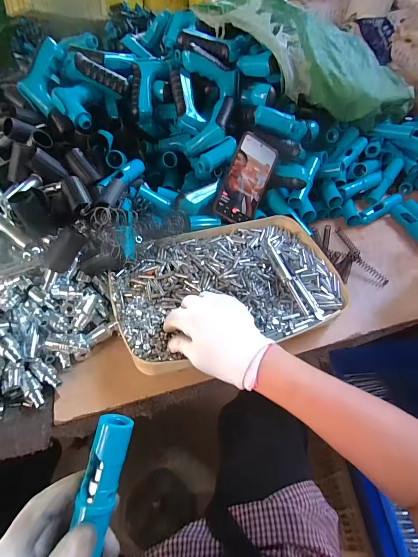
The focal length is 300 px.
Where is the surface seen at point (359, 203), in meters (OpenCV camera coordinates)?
(0.369, -0.185, 0.746)

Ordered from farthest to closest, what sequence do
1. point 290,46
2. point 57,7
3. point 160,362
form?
point 57,7 → point 290,46 → point 160,362

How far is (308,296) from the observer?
45.6 cm

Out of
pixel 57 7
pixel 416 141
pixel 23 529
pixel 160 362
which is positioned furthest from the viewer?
pixel 57 7

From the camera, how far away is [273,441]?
33.57 inches

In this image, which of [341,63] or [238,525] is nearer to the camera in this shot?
[238,525]

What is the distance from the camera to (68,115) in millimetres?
551

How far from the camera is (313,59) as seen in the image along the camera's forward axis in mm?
582

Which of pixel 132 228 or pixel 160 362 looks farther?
pixel 132 228

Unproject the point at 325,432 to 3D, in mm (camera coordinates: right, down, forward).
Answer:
(121, 159, 314)

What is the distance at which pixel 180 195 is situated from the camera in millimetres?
526

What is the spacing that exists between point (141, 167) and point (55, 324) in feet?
1.11

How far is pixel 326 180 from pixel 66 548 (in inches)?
27.08

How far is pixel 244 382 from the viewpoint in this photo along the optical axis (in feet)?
1.01

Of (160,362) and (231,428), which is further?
(231,428)

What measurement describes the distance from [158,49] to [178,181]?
31.6cm

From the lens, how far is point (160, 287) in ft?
1.39

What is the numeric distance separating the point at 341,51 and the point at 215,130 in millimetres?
315

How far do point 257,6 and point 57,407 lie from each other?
74.7 cm

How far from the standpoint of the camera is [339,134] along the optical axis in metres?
0.71

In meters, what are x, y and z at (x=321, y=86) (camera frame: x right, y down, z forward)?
(0.223, -0.380, 0.601)

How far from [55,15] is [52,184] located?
7.163ft

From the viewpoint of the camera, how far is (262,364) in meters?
0.30
